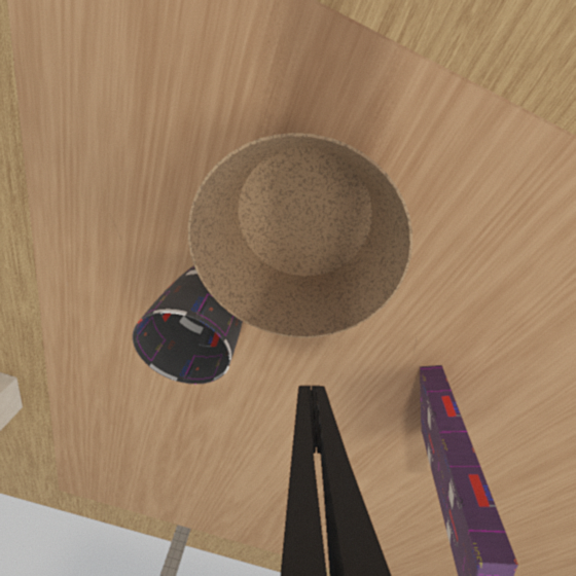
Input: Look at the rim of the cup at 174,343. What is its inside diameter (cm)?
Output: 8.8
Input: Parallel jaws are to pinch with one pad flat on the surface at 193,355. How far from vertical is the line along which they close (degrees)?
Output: 87
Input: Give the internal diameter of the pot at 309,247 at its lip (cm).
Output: 16.6
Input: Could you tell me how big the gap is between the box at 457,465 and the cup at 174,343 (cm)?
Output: 23.0
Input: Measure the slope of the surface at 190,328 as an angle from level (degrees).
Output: 84
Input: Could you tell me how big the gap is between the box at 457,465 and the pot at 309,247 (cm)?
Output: 16.4
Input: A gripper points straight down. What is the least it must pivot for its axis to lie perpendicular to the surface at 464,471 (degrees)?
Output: 90
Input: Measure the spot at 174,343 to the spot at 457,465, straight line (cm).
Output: 30.5
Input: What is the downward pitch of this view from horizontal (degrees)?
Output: 55
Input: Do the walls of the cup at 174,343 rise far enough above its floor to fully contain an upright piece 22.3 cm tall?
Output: no
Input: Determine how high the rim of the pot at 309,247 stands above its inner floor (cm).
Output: 7.5
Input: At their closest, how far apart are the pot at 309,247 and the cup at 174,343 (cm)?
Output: 0.5
